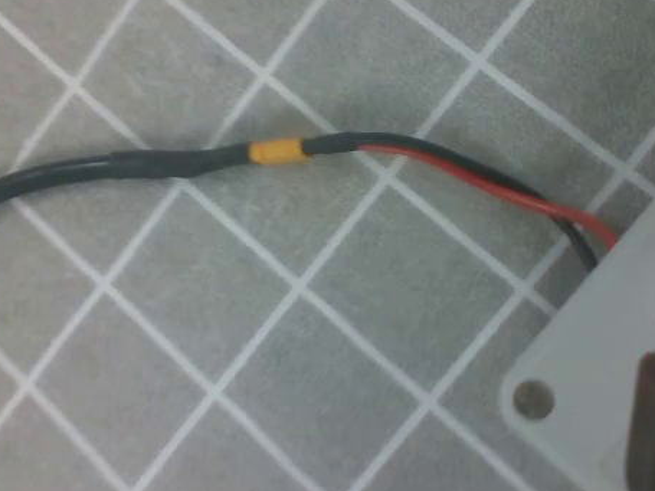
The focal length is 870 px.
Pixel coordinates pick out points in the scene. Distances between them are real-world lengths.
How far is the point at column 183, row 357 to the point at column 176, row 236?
approximately 3.6 cm
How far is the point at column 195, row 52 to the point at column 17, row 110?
approximately 6.3 cm
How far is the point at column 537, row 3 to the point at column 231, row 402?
approximately 14.0 cm
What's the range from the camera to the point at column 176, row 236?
approximately 26.1 cm
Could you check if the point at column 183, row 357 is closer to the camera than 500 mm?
yes
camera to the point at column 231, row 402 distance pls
approximately 25.1 cm
